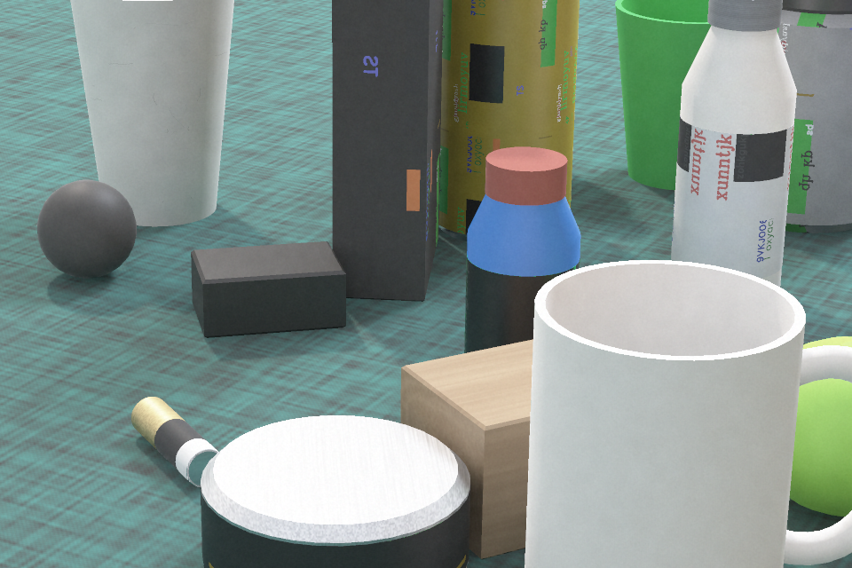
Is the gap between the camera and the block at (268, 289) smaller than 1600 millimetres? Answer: yes
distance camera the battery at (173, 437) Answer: 701 millimetres
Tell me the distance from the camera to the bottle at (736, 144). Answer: 825 millimetres
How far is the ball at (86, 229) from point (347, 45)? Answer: 138 millimetres
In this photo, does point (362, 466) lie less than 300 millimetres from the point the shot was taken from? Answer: no
